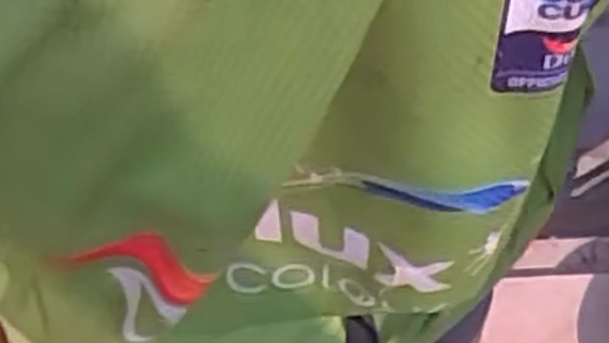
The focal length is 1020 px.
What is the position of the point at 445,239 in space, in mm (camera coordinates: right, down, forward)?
(52, 25, 374)

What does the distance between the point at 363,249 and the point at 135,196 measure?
129 mm

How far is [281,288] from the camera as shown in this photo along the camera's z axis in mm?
454

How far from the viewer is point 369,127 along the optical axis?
0.310 meters

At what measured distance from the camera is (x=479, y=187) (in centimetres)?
34.2

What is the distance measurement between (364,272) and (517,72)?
15.7 centimetres

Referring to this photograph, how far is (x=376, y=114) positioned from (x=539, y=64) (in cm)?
5.0

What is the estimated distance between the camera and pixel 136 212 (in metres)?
0.313

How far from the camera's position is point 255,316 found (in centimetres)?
46.2

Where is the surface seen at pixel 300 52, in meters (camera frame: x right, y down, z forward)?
(0.000, -0.030, 0.259)

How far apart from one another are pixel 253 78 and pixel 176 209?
6.5cm

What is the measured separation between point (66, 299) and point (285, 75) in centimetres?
25.3

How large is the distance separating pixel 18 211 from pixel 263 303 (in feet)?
0.582

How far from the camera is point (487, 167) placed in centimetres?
33.5

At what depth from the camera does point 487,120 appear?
312 millimetres

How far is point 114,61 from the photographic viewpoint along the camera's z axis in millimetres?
242

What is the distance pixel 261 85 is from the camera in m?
0.269

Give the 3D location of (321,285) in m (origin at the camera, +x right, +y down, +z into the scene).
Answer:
(0.008, 0.051, 0.455)
